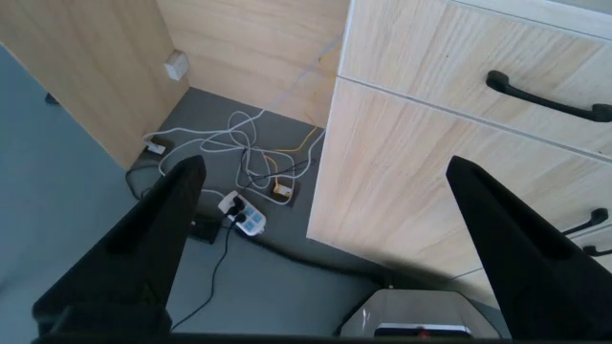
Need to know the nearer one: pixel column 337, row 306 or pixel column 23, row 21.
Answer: pixel column 23, row 21
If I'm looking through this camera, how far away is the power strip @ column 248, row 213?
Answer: about 98.1 cm
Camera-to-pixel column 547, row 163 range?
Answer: about 38.0 cm
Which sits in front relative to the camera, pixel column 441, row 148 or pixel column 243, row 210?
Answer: pixel column 441, row 148
